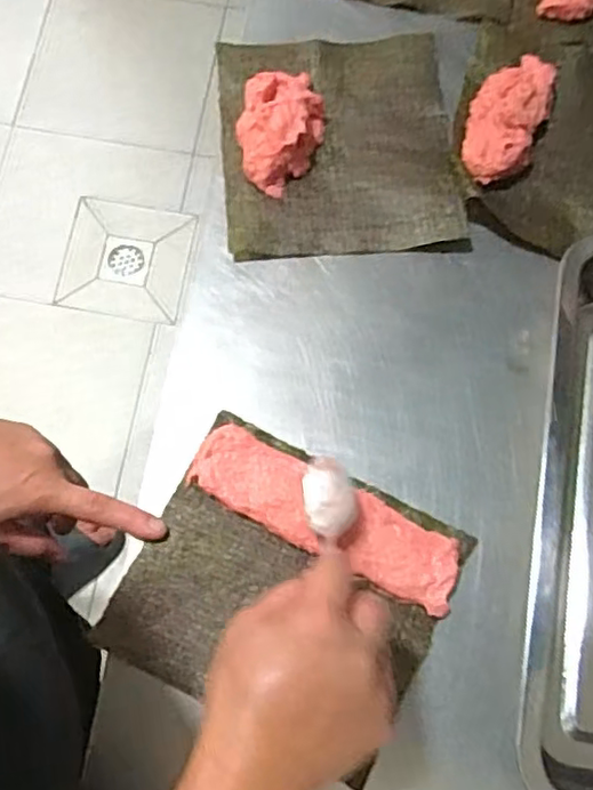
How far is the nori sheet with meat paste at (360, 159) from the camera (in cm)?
57.2
